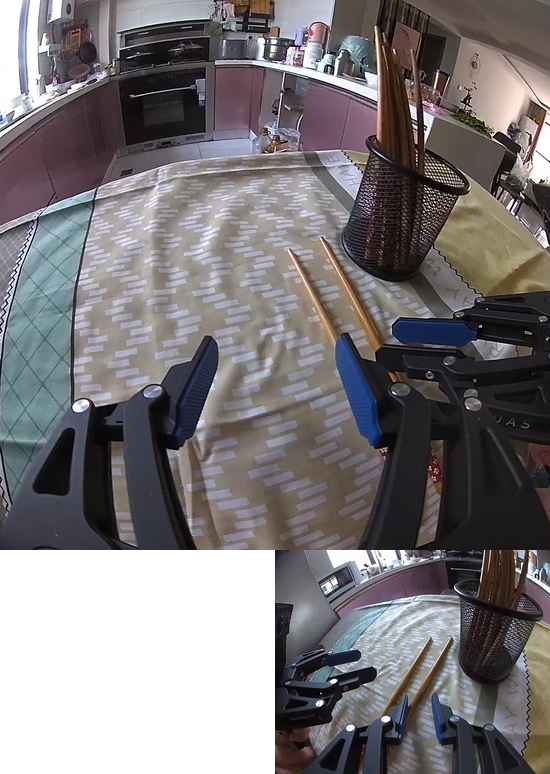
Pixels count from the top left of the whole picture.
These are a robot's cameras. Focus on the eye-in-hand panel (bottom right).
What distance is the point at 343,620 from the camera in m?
0.414

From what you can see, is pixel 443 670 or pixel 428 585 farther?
pixel 428 585

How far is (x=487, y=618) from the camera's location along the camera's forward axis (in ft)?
0.223

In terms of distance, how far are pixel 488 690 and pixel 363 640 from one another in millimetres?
261

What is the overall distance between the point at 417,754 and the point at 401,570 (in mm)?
1333

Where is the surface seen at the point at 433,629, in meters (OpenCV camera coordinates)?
(0.038, -0.058, 0.206)

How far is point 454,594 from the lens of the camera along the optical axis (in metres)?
1.979

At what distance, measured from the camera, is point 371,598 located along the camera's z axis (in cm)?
76.2

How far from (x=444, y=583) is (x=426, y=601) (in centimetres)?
225.6

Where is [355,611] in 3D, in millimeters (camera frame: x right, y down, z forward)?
(-253, -223, 434)

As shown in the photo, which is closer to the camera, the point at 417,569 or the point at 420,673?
the point at 420,673

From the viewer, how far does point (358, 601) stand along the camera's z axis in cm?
68.0

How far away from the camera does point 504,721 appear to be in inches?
3.31

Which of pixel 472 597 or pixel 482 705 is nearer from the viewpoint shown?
pixel 472 597

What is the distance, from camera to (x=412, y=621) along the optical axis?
0.239 metres

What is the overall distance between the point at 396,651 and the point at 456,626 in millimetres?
117

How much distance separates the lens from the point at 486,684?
0.120 metres
